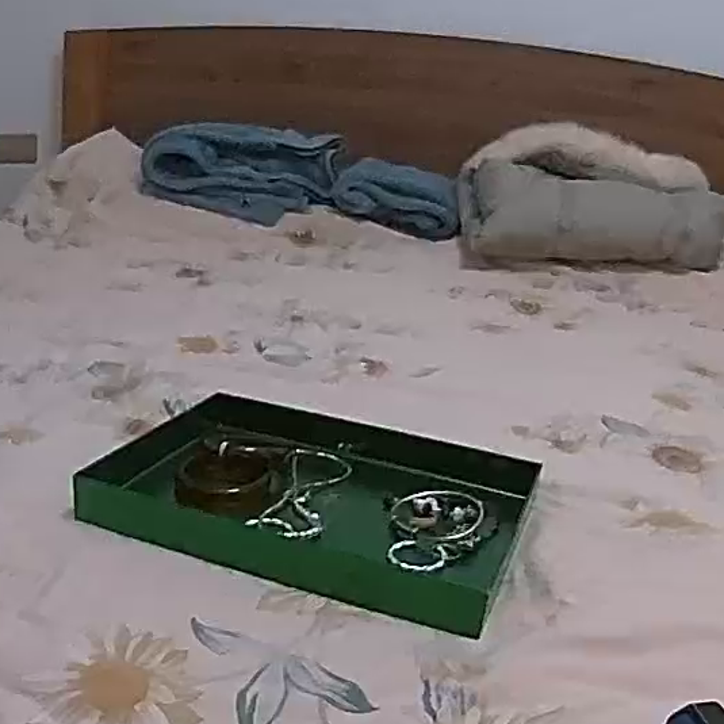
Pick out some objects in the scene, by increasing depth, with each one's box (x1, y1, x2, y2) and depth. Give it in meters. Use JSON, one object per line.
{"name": "green tray", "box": [73, 394, 540, 637], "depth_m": 0.564}
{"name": "silver necklace", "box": [214, 434, 352, 541], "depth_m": 0.617}
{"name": "brown wooden bracelet", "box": [173, 445, 279, 520], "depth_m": 0.655}
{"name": "blue blanket", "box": [332, 158, 460, 241], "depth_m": 1.664}
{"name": "blue blanket", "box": [141, 122, 341, 226], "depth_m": 1.680}

